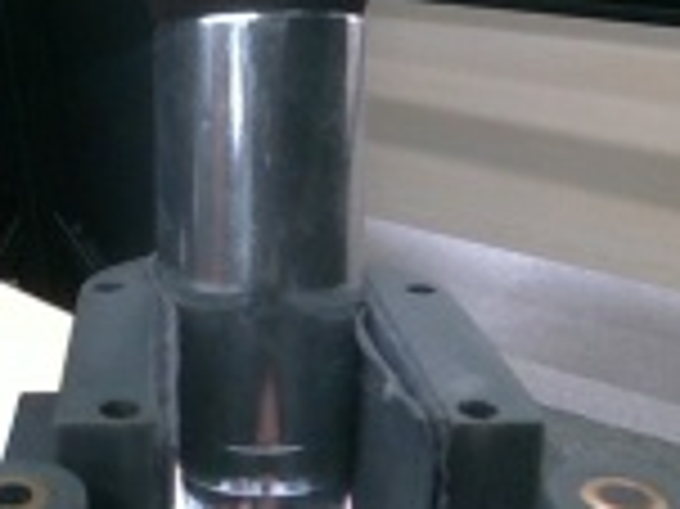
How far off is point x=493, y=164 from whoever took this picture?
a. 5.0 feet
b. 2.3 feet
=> a
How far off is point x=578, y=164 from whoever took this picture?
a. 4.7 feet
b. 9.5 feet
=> a
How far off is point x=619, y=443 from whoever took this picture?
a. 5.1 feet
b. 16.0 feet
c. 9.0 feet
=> a
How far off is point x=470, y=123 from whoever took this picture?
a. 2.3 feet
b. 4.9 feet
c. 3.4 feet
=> b
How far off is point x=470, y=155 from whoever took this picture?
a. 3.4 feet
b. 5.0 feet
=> b
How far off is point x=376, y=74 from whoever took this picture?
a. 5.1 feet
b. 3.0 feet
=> a
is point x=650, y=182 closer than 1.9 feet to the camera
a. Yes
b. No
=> b
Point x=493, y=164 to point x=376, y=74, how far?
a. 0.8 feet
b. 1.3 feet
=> a
